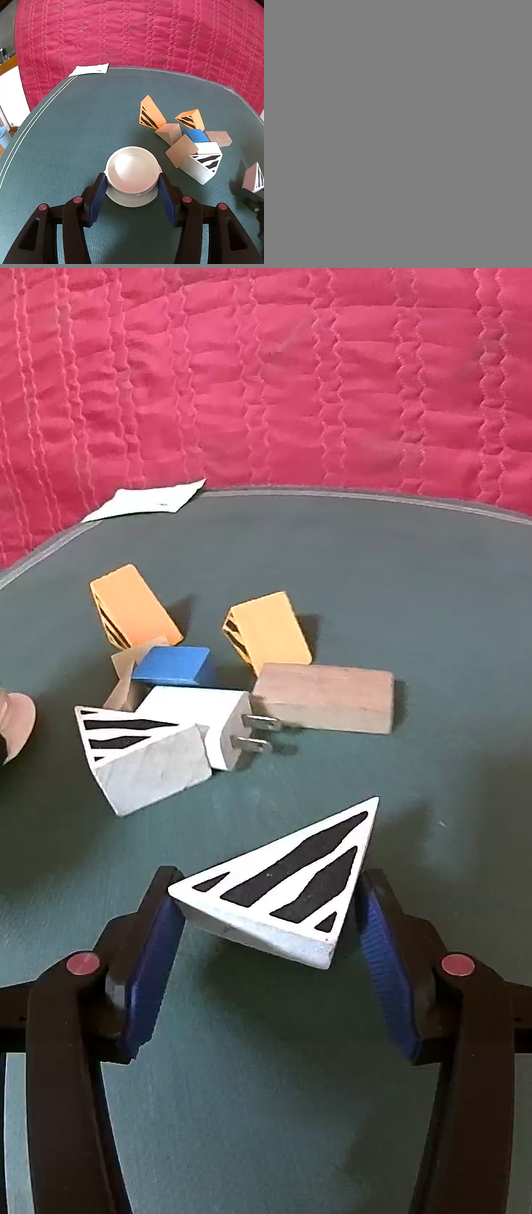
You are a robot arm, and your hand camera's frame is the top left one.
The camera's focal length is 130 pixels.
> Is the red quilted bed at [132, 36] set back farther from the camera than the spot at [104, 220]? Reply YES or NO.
YES
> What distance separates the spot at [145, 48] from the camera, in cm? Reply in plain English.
In camera coordinates, the spot at [145, 48] has a depth of 45.2 centimetres.
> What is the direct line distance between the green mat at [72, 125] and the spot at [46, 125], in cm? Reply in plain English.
The distance from the green mat at [72, 125] to the spot at [46, 125] is 6.0 centimetres.
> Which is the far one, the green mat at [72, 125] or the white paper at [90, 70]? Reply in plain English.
As for the green mat at [72, 125] and the white paper at [90, 70], the farther away is the white paper.
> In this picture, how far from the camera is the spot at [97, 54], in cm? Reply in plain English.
Seen from the camera, the spot at [97, 54] lies at a depth of 46.2 centimetres.
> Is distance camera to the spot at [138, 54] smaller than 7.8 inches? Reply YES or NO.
NO
